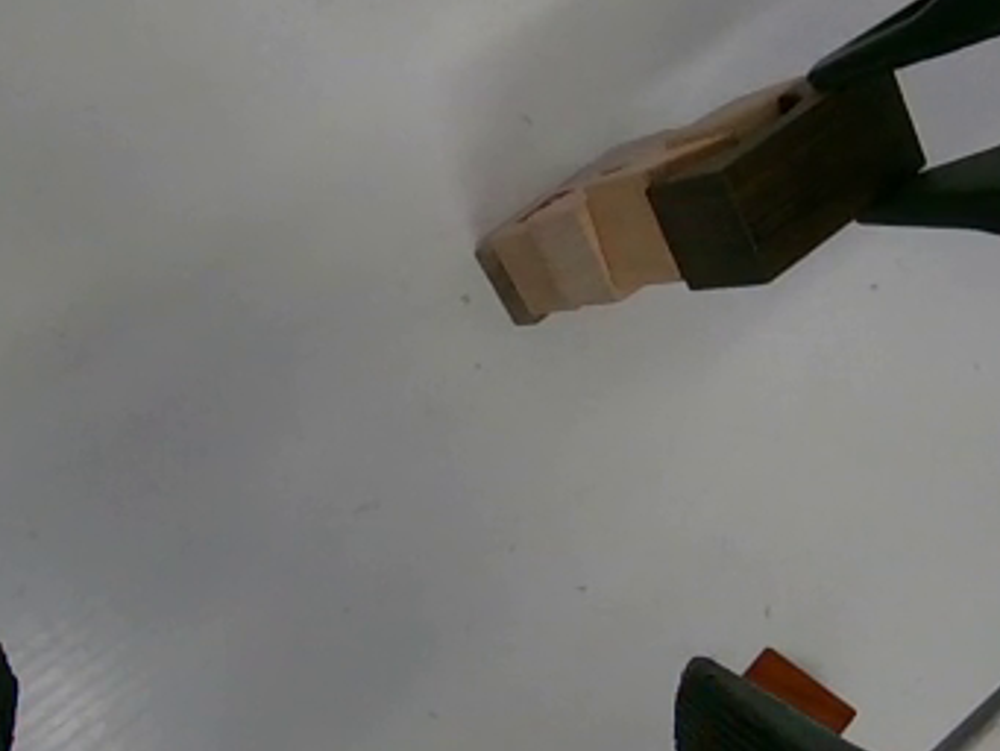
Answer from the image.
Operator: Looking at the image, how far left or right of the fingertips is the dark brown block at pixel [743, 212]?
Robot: 8.9cm right
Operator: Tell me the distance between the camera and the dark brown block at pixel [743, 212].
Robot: 26.9cm
